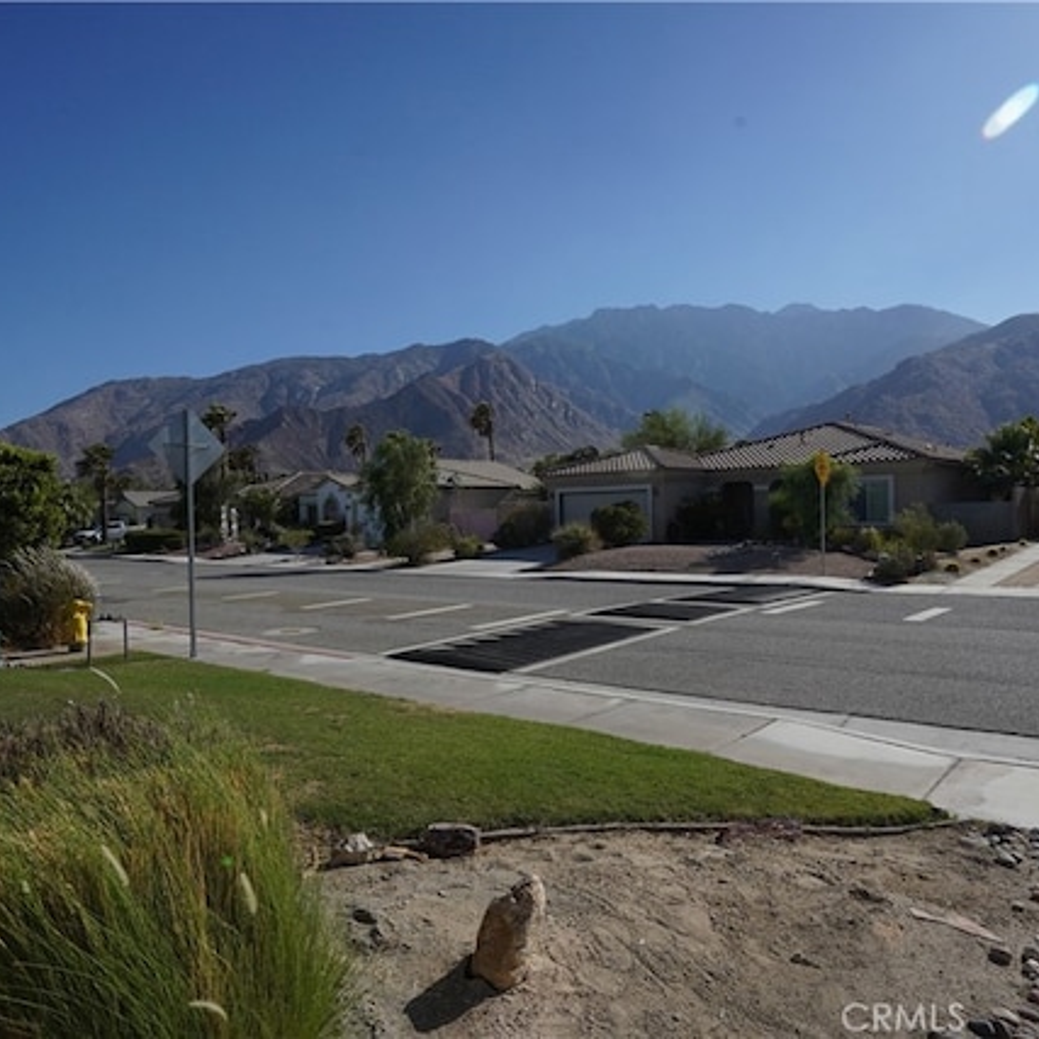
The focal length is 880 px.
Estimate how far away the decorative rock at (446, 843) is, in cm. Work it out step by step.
Edge pixels: (420, 841), (481, 841)
True span ≈ 34.5 cm
Span in pixels = 481 - 420 = 61 px
Distance = focal length × true span / span in pixels = 880 × 34.5 / 61 = 497.7 cm
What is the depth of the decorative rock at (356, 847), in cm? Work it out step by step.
Edge pixels: (328, 856), (378, 849)
True span ≈ 27.5 cm
Span in pixels = √((378 - 328)² + (856 - 849)²) = 50 px
Distance = focal length × true span / span in pixels = 880 × 27.5 / 50 = 484.0 cm
